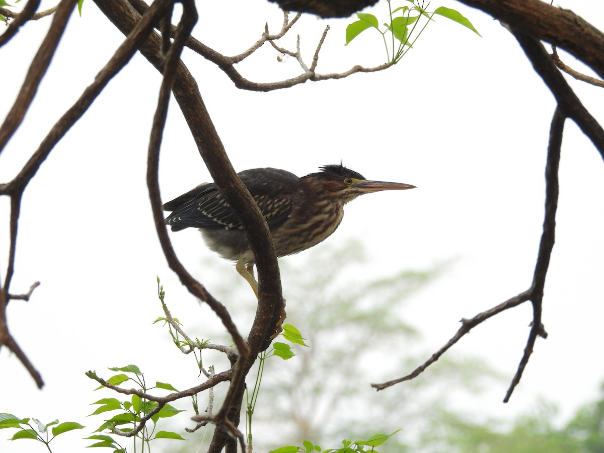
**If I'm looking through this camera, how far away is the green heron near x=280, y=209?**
Somewhere near 128.4 cm.

